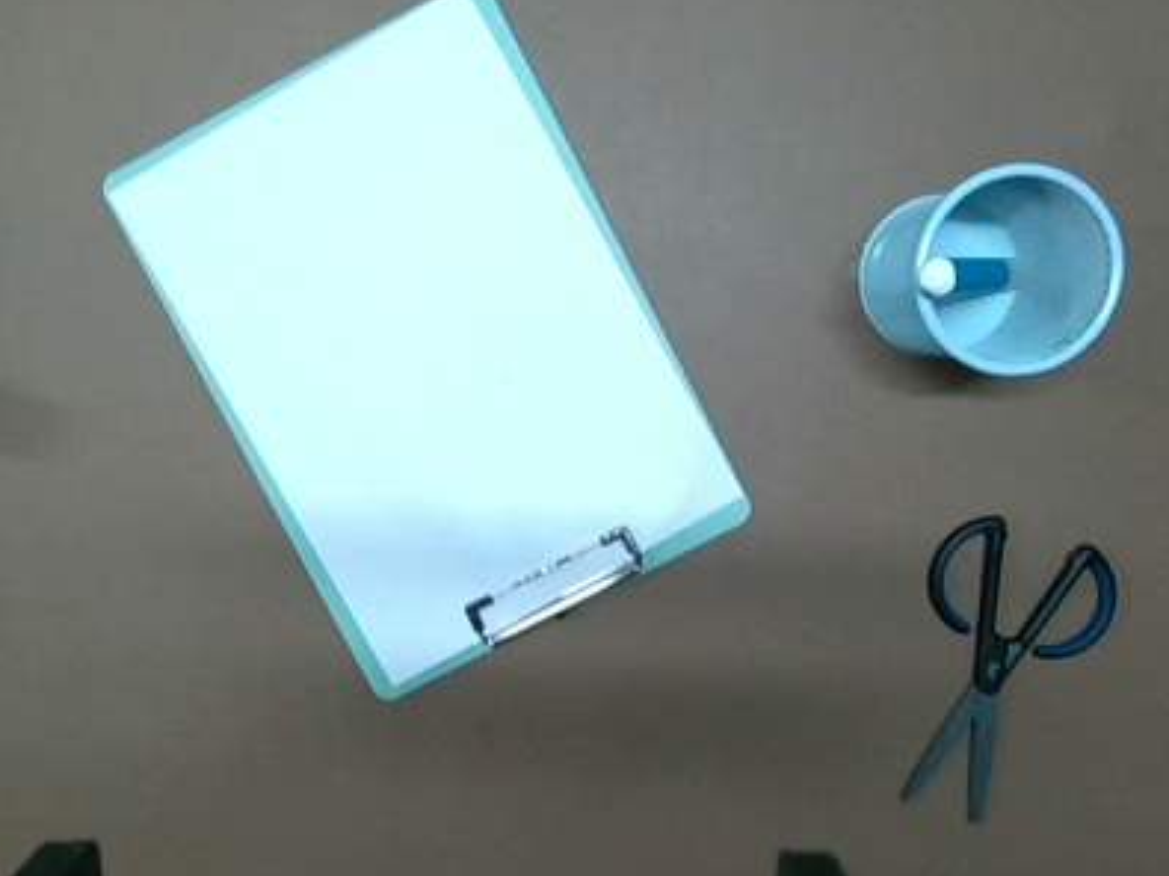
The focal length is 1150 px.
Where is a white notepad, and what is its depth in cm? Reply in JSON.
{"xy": [389, 270], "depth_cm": 58.6}
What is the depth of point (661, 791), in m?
0.612
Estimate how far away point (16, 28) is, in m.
0.580
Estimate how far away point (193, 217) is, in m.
0.586
